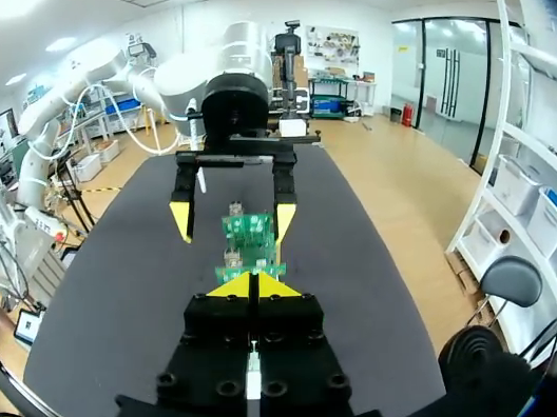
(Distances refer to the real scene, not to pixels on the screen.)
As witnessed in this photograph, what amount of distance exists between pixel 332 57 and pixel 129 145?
401.3 centimetres

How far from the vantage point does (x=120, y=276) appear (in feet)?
1.090

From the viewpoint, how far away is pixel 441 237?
137.7 cm

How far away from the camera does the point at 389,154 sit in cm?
251.3

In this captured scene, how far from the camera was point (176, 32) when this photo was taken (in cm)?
271.7

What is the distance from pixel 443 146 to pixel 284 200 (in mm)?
3969

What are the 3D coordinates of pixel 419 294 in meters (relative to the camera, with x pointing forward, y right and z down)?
(1.043, 0.827, 0.512)

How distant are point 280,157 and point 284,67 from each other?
2.237m

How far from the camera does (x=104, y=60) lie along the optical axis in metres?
0.361

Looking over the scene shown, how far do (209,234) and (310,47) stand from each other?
4147 millimetres

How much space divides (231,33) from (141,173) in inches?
22.34

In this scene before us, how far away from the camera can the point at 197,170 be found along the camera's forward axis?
0.242 metres

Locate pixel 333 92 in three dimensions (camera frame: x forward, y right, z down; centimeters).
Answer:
(370.4, 108.1, -217.5)

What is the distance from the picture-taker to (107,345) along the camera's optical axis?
21.7 cm

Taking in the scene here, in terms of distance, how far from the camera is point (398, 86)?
146.01 inches

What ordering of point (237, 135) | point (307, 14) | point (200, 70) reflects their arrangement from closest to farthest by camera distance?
point (237, 135) → point (200, 70) → point (307, 14)

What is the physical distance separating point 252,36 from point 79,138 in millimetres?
5252

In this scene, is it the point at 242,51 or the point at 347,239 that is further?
the point at 347,239

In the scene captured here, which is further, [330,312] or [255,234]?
[330,312]

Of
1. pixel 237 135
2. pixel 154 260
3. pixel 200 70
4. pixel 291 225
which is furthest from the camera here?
pixel 291 225

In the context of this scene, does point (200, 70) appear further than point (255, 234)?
Yes

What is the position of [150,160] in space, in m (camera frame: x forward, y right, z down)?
(0.727, -0.482, -0.177)

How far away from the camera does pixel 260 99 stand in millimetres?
185
